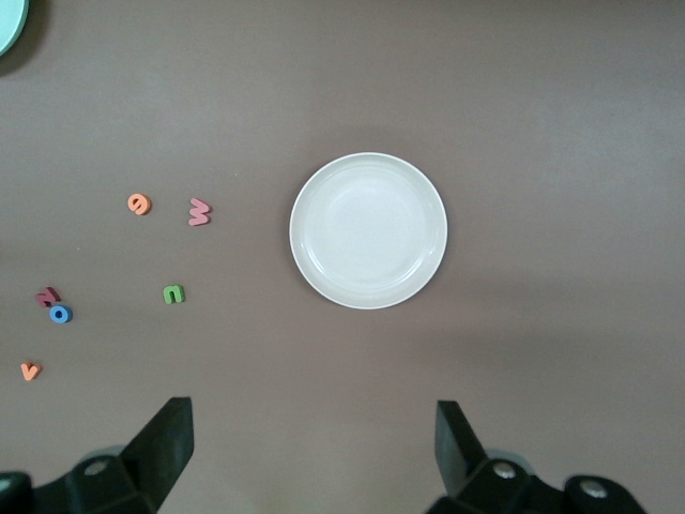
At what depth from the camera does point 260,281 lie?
0.56 meters

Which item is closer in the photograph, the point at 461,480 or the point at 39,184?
the point at 461,480

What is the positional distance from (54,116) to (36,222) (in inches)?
5.59

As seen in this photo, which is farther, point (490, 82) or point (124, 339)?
point (124, 339)

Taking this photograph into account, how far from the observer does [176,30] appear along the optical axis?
0.51 m

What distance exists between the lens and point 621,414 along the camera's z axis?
58.5cm

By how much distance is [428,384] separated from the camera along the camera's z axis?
1.910 ft

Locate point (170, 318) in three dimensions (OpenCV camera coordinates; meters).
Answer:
(-0.242, 0.083, 0.573)

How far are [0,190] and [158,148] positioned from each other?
0.22m

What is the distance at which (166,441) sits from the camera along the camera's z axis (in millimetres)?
128

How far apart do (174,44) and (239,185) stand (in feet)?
0.62

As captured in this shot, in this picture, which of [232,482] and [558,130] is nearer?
[558,130]

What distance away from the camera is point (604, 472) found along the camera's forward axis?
59.9 cm

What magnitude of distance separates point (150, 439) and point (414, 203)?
453 mm

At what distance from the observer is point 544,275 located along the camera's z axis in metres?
0.55

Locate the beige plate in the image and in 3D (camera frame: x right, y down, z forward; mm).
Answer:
[369, 229], at (32, -38, 540)

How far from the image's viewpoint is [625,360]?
1.871 ft

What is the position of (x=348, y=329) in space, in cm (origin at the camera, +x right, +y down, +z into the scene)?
(0.4, 9.7, 57.0)
